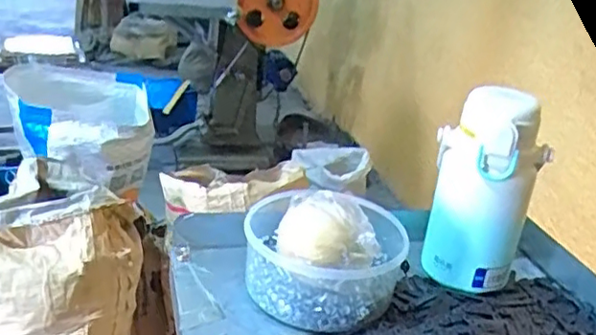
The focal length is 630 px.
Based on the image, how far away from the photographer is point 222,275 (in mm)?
626

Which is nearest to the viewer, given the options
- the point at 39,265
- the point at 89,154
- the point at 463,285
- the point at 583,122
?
the point at 463,285

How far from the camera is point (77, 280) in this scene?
1169 mm

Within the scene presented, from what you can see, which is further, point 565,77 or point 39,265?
point 565,77

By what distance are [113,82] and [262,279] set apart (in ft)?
4.177

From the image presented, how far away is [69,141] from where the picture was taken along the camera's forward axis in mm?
1557

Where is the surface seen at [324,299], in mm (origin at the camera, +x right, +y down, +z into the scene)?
(23, 114, 546)

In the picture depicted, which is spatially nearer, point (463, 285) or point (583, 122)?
point (463, 285)

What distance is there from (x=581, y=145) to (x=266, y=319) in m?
1.420

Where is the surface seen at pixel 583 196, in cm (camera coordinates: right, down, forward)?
(77.5, 7.9, 171.8)

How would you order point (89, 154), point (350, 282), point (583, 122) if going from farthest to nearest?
point (583, 122) → point (89, 154) → point (350, 282)

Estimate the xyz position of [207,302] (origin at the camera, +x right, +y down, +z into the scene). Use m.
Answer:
(-0.083, 0.124, 0.577)

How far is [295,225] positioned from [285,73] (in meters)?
2.371

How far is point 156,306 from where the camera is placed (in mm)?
1667

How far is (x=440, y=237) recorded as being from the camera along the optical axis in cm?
64.6

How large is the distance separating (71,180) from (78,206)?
272 mm

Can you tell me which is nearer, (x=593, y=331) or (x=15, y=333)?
(x=593, y=331)

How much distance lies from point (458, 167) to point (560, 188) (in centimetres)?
134.2

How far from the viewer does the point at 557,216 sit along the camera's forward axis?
1.822m

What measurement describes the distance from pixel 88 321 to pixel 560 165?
1338mm

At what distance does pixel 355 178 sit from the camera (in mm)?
2309

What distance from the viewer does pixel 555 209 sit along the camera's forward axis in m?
1.826

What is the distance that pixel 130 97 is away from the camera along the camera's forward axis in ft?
6.002
